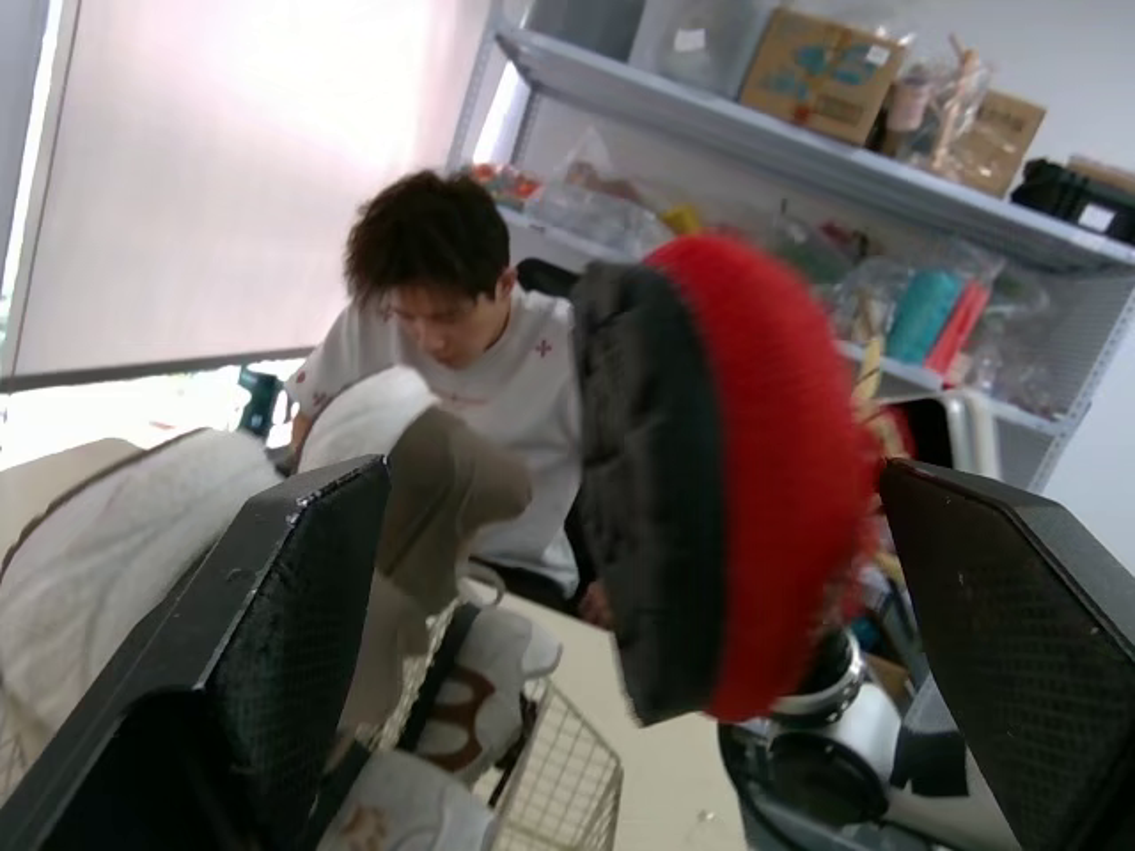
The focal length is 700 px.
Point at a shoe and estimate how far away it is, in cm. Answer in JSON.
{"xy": [474, 726], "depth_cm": 38.3}
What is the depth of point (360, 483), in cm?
8.9
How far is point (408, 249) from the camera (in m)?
0.871
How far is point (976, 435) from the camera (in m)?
0.226
